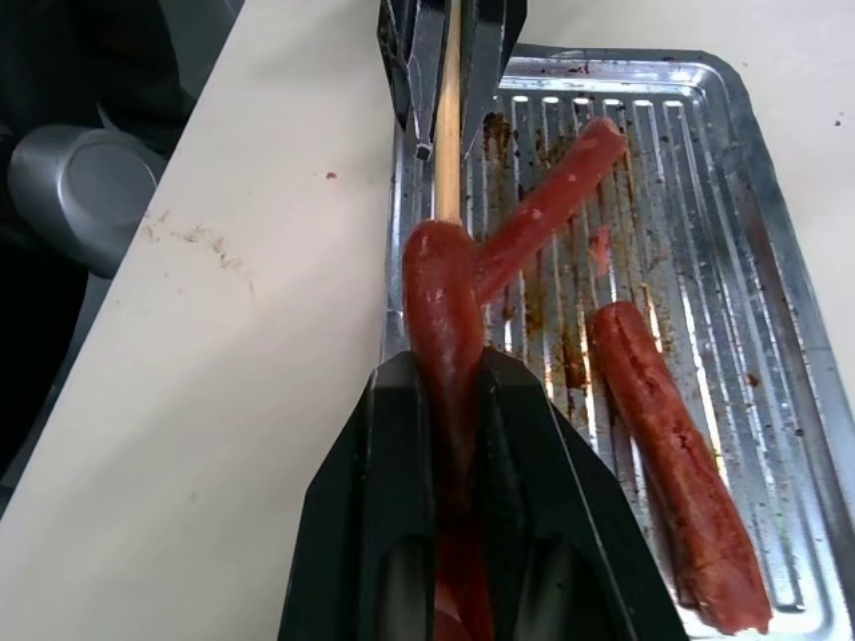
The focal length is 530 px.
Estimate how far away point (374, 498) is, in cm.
6.0
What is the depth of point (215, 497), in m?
0.153
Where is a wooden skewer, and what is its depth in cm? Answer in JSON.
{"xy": [446, 170], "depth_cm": 11.6}
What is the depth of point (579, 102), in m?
0.214
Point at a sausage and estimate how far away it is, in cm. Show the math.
Position in the image: (719, 573)
Endpoints: (653, 481), (712, 458)
Size in the image = √((712 − 653)² + (481 − 458)²) = 63 px
True size ≈ 1.7 cm
Distance = focal length × true size ÷ size in the image = 530 × 1.7 ÷ 63 = 14.3 cm
